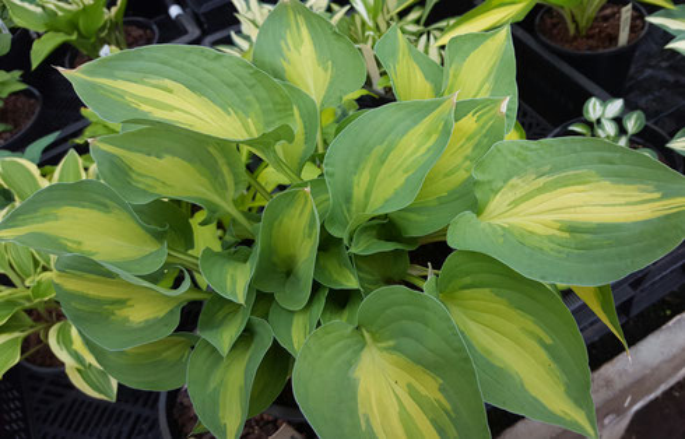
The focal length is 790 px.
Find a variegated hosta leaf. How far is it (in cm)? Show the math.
Pixel: (185, 92)
Endpoints: (62, 70), (291, 106)
Size in the image = sqrt((291 - 62)**2 + (106 - 70)**2) = 232 px
True size ~ 18.4 cm
Distance = focal length * true size / size in the image = 790 * 18.4 / 232 = 62.7 cm
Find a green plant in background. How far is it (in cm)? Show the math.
Pixel: (607, 120)
Endpoints: (569, 126), (643, 126)
Size in the image = 643 - 569 = 74 px
True size ~ 7.7 cm
Distance = focal length * true size / size in the image = 790 * 7.7 / 74 = 82.2 cm
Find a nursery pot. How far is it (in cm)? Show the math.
Pixel: (640, 139)
Endpoints: (557, 127), (681, 155)
Size in the image = sqrt((681 - 557)**2 + (155 - 127)**2) = 127 px
True size ~ 14.0 cm
Distance = focal length * true size / size in the image = 790 * 14.0 / 127 = 87.1 cm
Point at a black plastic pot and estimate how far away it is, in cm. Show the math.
Pixel: (126, 23)
Endpoints: (65, 59), (154, 23)
Size in the image = sqrt((154 - 65)**2 + (59 - 23)**2) = 96 px
True size ~ 14.9 cm
Distance = focal length * true size / size in the image = 790 * 14.9 / 96 = 122.6 cm
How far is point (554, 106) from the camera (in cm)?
98.1
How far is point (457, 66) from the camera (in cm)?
68.1
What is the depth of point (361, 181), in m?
0.634
